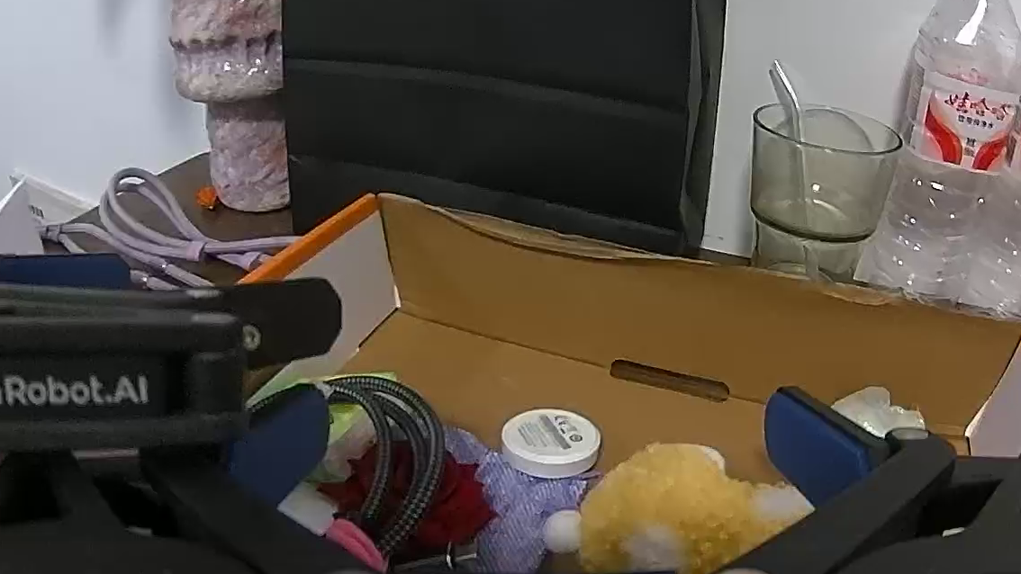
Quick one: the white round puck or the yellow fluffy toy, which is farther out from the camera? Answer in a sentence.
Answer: For the yellow fluffy toy versus the white round puck, the deeper object is the white round puck.
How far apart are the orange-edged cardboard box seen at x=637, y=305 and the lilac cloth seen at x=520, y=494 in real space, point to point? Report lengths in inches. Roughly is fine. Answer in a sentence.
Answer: Measured point to point, the orange-edged cardboard box and the lilac cloth are 4 inches apart.
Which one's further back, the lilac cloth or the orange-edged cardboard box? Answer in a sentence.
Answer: In this photo, of the lilac cloth and the orange-edged cardboard box, the more distant one is the orange-edged cardboard box.
